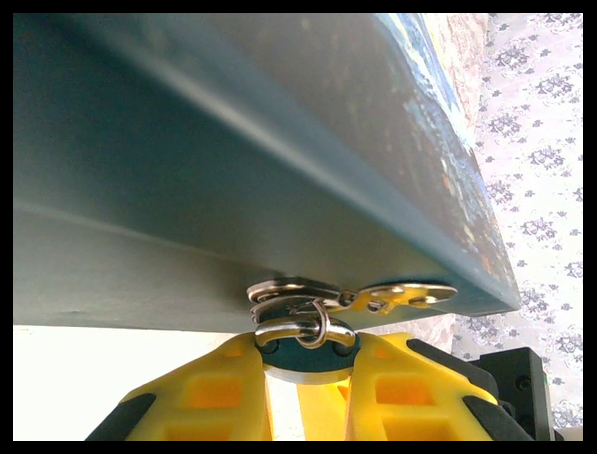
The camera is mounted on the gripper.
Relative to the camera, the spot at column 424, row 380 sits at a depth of 67mm.
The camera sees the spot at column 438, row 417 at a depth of 56mm.
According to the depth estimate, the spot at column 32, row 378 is 113mm from the camera.
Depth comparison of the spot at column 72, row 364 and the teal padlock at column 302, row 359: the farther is the spot at column 72, row 364.
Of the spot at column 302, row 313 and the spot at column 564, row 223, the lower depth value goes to the spot at column 302, row 313.
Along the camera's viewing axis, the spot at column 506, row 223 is 550mm out.
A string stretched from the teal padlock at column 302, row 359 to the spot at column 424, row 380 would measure 26mm.
